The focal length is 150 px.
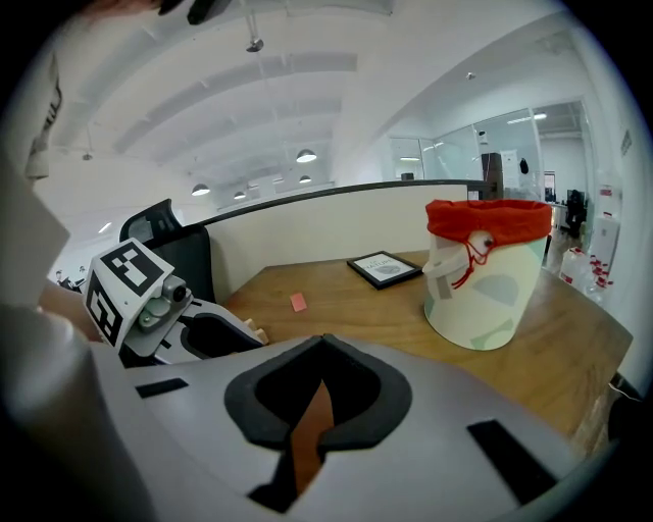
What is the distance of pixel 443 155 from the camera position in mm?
2772

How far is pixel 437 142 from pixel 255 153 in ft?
16.862

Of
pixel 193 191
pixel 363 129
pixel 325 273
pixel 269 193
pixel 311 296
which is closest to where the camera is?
pixel 311 296

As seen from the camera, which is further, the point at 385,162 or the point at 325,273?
the point at 385,162

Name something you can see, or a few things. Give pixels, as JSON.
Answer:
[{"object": "container", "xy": [480, 297]}]

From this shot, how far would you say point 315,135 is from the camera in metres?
3.915

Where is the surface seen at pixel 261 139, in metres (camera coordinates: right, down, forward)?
(-1.772, -3.380, 3.551)

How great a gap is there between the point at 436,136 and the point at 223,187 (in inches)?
268.36

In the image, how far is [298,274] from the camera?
541 mm

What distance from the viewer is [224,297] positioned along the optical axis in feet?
2.319

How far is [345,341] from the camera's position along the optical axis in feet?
0.311

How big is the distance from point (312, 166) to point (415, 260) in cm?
559.8

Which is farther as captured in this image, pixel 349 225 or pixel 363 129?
pixel 363 129

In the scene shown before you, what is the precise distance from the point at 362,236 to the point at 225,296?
2.465ft

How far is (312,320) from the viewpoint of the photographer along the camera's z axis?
0.301 m

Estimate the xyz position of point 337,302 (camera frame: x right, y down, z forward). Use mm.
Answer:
(30, 102, 348)

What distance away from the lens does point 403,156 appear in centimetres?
307.1

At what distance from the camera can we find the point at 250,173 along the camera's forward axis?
4.663m
